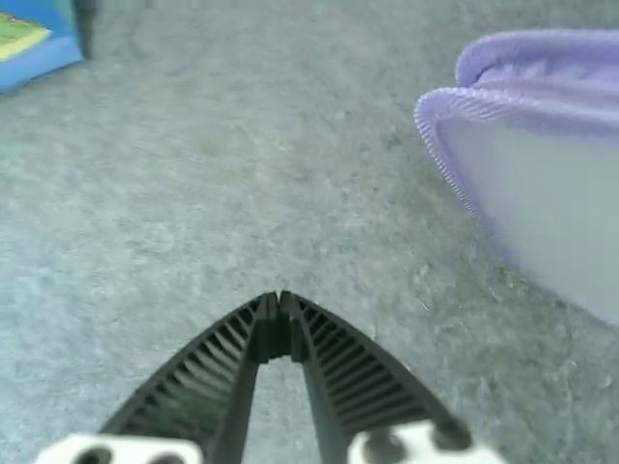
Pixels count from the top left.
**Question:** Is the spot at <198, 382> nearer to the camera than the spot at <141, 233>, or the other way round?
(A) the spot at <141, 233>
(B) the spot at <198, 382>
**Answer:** (B)

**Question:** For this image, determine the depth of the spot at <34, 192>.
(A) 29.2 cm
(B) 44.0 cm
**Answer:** (A)

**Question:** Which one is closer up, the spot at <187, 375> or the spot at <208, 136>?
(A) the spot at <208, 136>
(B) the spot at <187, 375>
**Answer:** (B)

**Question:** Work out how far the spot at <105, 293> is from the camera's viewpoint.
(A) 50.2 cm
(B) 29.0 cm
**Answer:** (B)

